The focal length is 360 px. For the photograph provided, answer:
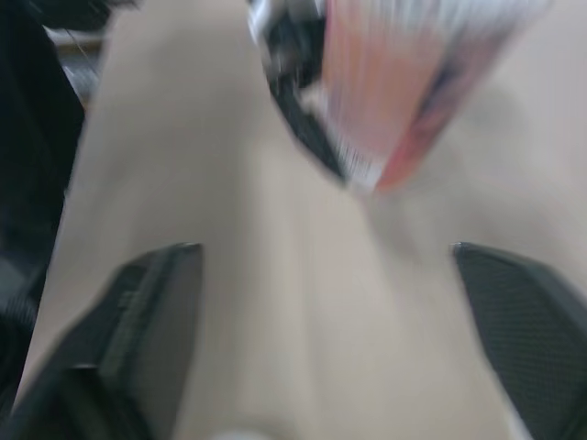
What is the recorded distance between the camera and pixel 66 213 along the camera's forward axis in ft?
0.90

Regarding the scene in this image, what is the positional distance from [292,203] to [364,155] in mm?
93

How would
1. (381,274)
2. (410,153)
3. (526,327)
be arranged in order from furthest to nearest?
(381,274), (410,153), (526,327)

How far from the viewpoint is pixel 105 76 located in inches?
15.53

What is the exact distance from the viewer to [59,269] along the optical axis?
0.24m

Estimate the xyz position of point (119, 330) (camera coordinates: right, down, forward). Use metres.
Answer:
(-0.029, 0.018, 0.060)

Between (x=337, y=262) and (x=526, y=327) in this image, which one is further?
(x=337, y=262)

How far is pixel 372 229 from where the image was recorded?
25.5 cm

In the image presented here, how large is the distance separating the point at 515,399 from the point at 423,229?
0.19 metres

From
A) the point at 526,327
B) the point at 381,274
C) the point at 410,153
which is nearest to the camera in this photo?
the point at 526,327

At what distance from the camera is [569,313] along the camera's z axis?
0.211 feet

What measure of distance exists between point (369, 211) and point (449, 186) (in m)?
0.07

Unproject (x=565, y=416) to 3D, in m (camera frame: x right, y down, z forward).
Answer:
(0.048, 0.035, 0.063)

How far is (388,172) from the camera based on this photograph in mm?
195

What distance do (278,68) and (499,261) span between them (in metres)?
0.17

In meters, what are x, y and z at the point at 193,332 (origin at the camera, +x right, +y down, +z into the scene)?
(-0.024, 0.027, 0.086)

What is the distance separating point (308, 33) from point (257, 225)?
12.8 centimetres

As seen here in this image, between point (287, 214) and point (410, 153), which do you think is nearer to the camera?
point (410, 153)

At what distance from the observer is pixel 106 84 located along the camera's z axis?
0.38 m

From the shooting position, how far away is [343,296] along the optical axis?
0.735ft

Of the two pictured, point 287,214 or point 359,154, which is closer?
point 359,154

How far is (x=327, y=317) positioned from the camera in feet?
0.71

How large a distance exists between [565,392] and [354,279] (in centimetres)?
16.9
